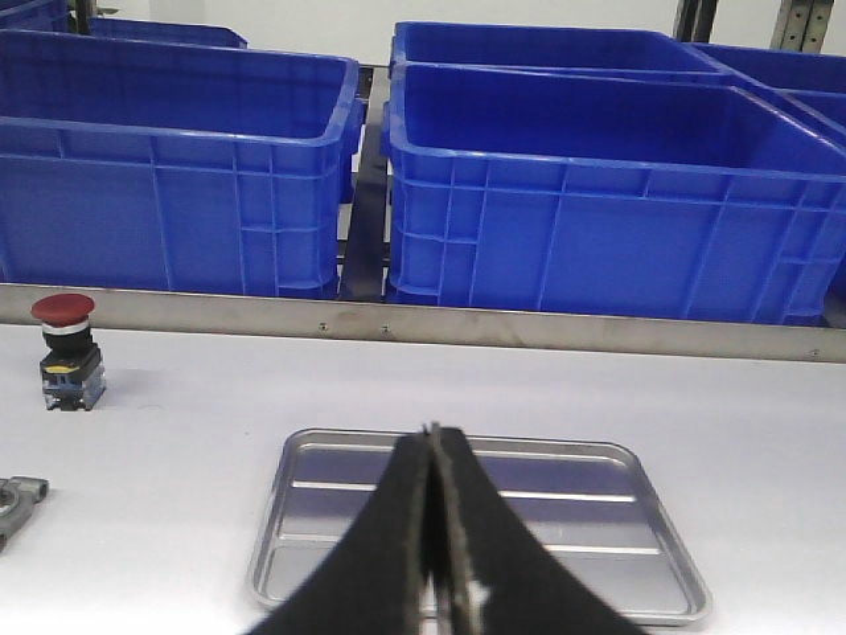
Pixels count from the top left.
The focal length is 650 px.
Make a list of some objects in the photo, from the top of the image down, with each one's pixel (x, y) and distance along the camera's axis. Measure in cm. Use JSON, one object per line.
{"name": "blue plastic bin", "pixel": [643, 54], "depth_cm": 109.1}
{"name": "blue plastic bin", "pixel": [810, 87], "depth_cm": 108.0}
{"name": "blue plastic bin", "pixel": [131, 164], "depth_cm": 52.0}
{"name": "blue plastic bin", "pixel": [516, 191], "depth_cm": 53.8}
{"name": "gray metal part", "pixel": [361, 273], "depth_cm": 62.8}
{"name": "gray metal part", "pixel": [116, 308], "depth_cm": 57.8}
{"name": "gray metal tray", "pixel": [594, 506], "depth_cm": 41.0}

